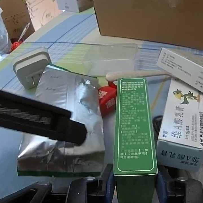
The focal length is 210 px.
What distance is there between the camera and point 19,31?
1.22 metres

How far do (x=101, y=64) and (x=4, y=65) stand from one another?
252 mm

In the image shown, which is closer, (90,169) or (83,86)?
(90,169)

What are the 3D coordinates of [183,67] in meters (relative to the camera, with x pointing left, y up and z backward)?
(-0.093, 0.040, -0.231)

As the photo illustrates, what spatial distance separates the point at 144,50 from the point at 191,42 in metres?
0.09

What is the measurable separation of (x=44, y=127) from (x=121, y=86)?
0.08 m

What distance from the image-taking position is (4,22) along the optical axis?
3.917ft

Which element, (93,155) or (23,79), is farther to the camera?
(23,79)

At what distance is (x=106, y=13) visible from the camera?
40.4 cm

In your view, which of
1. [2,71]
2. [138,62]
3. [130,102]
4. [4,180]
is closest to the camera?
[130,102]

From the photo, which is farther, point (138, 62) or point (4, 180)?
point (138, 62)

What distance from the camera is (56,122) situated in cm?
12.4

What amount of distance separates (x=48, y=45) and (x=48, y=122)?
396 millimetres

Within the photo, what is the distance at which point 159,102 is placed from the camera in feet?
0.86

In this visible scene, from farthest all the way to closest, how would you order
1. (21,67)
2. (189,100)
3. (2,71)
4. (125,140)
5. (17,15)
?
1. (17,15)
2. (2,71)
3. (21,67)
4. (189,100)
5. (125,140)

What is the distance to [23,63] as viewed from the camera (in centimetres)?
31.3

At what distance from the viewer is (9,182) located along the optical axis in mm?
217

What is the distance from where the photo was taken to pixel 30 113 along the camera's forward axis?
0.12m

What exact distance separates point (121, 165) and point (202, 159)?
0.07m

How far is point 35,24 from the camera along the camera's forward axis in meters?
1.21

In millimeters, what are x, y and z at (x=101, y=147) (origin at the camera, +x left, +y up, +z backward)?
(1, -38, -176)

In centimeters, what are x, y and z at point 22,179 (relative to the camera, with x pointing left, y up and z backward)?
(9.3, -8.4, -21.7)
